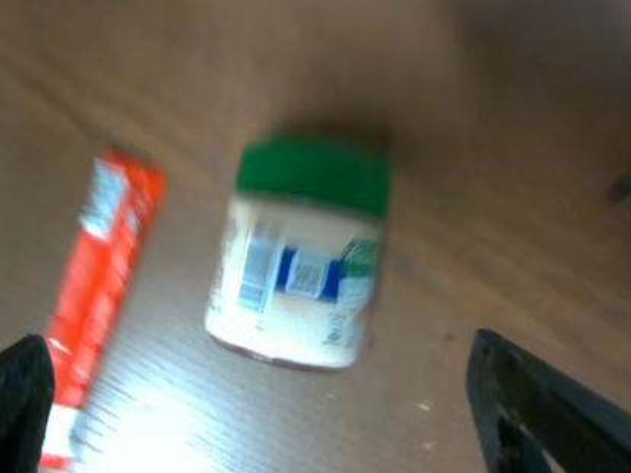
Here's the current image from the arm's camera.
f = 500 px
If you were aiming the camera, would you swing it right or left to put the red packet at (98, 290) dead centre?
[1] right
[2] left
2
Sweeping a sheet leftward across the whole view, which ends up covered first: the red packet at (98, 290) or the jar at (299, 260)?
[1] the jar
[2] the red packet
1
